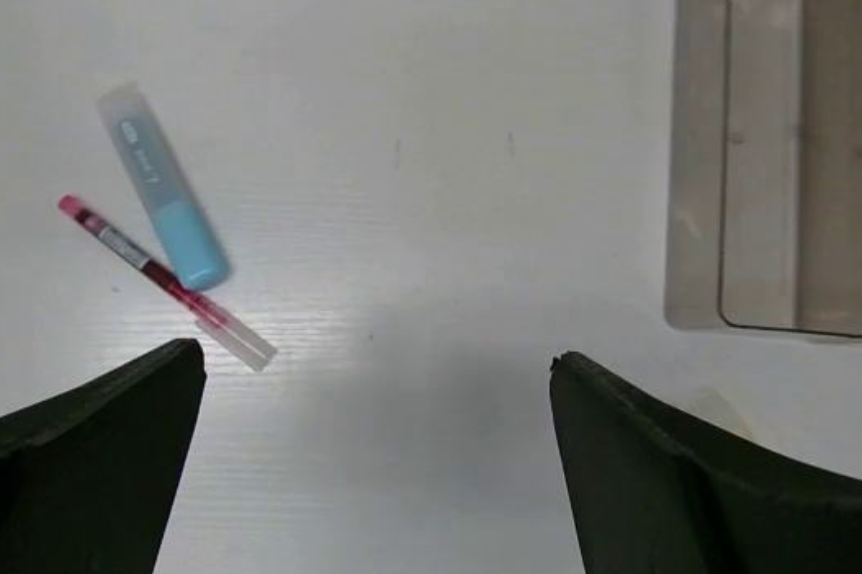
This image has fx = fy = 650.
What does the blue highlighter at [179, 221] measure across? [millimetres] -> about 25 mm
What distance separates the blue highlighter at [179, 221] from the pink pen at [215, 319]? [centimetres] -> about 5.5 cm
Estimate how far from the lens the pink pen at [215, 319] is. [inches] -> about 13.4 in
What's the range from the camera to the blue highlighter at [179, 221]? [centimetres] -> about 33.5 cm
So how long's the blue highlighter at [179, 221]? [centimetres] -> about 12.2 cm
